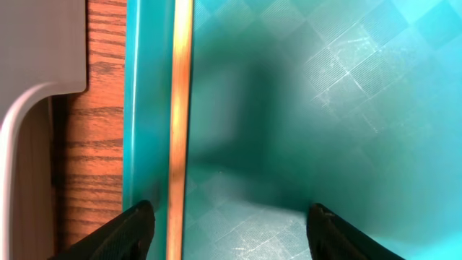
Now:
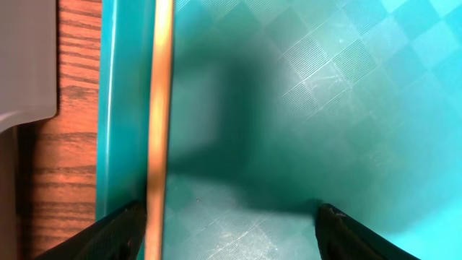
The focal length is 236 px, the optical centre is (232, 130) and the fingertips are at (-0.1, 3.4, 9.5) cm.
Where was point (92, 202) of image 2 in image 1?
[119, 176]
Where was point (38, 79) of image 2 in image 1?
[70, 54]
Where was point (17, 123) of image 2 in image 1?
[52, 93]
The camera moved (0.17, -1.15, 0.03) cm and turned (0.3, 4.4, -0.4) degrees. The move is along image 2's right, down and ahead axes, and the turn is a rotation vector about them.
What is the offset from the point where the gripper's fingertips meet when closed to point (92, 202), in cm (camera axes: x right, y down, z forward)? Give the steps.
Match in image 1: (119, 176)
Lens distortion: small
Corrected for the turn = (119, 176) rotated by (-0.3, -4.4, 0.4) degrees = (95, 178)
Shift in y = 178 − 202 = -24 px
Pixels from centre = 178 − 130 = 48 px
Depth = (focal length × move down − pixels from centre × move ahead) ÷ shift = (236 × (-1.15) − 48 × 0.03) ÷ (-24) = (-271.4 − 1.44) ÷ (-24) = -272.84 ÷ (-24) = 11.4 cm
Right of the camera = (x − centre x) × depth ÷ focal length = (92 − 232) × 11.4 ÷ 236 = -6.8 cm
Down from the camera = (y − centre y) × depth ÷ focal length = (202 − 130) × 11.4 ÷ 236 = 3.5 cm
From the fingertips = (right, down, depth) − fingertips = (-6.8, 3.5, 11.4) − (-0.1, 3.4, 9.5) = (-6.7, 0.1, 1.9) cm
Between the fingers? no
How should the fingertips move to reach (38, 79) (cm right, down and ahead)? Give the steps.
Match in image 1: (70, 54)
Lens distortion: small
Corrected for the turn = (70, 54) rotated by (-0.3, -4.4, 0.4) degrees = (43, 50)
Shift in y = 50 − 79 = -29 px
Pixels from centre = 50 − 130 = -80 px
Depth = (focal length × move down − pixels from centre × move ahead) ÷ shift = (236 × (-1.15) − (-80) × 0.03) ÷ (-29) = (-271.4 − (-2.4)) ÷ (-29) = -269 ÷ (-29) = 9.3 cm
Right of the camera = (x − centre x) × depth ÷ focal length = (38 − 232) × 9.3 ÷ 236 = -7.6 cm
Down from the camera = (y − centre y) × depth ÷ focal length = (79 − 130) × 9.3 ÷ 236 = -2.0 cm
From the fingertips = (right, down, depth) − fingertips = (-7.6, -2.0, 9.3) − (-0.1, 3.4, 9.5) = (-7.5, -5.4, -0.2) cm
Between the fingers? no
